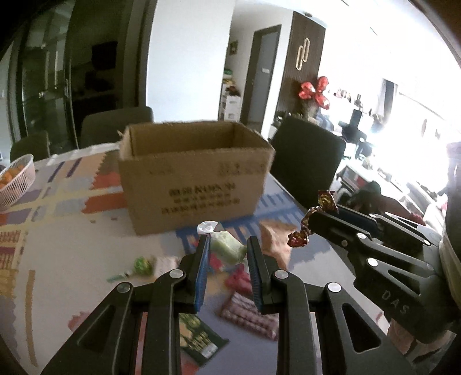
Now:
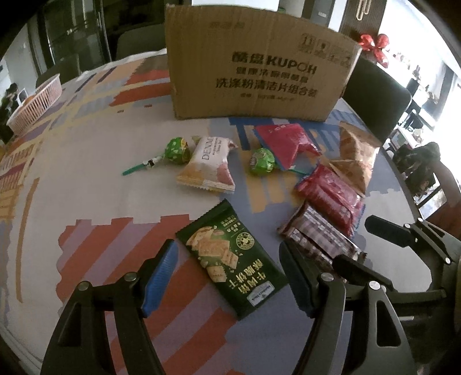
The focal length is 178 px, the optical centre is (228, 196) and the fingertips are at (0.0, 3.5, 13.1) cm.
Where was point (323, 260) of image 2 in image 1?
[250, 325]
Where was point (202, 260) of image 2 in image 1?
[176, 336]
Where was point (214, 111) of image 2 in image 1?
[164, 228]
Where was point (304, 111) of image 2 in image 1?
[233, 213]
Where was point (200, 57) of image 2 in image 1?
[147, 197]
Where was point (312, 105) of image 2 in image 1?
[239, 207]
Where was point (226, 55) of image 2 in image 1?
[164, 192]
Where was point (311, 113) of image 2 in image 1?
[240, 212]
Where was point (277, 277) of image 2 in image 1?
[218, 340]
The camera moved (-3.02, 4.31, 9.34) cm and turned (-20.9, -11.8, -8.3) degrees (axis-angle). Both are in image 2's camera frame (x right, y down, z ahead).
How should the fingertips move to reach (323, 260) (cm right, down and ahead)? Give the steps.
Same point in image 1: (250, 325)
Lens distortion: too large to triangulate
Depth ≈ 13.0 cm
Right of the camera ≈ 8.2 cm
Down from the camera ≈ 5.5 cm
Offset = (right, down, depth) − fingertips = (8.2, 5.5, 13.0) − (0.0, 3.5, 13.1) = (8.2, 2.0, -0.1) cm
Between the fingers? no
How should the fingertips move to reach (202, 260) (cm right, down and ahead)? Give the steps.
Same point in image 1: (176, 336)
Lens distortion: too large to triangulate
Depth ≈ 12.5 cm
Right of the camera ≈ -1.9 cm
Down from the camera ≈ 4.8 cm
Offset = (right, down, depth) − fingertips = (-1.9, 4.8, 12.5) − (0.0, 3.5, 13.1) = (-1.9, 1.3, -0.6) cm
Between the fingers? maybe
